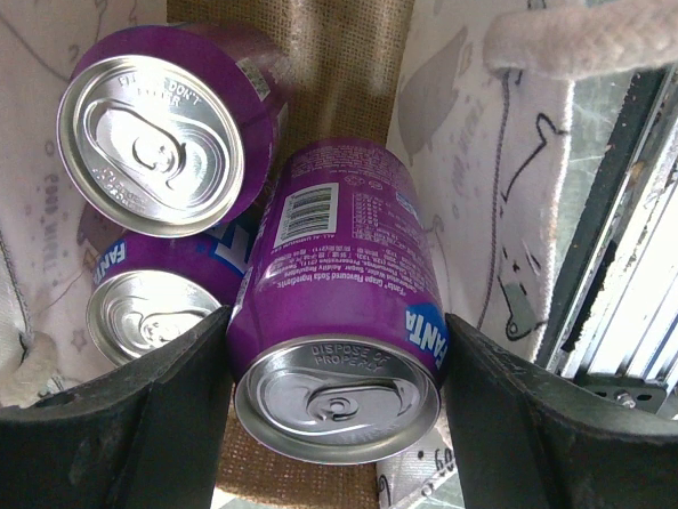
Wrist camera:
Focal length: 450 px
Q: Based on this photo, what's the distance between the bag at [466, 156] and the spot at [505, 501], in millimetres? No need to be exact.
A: 98
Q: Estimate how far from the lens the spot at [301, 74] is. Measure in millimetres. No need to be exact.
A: 226
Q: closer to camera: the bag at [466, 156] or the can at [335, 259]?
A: can
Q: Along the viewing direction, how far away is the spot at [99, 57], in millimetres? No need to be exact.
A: 121
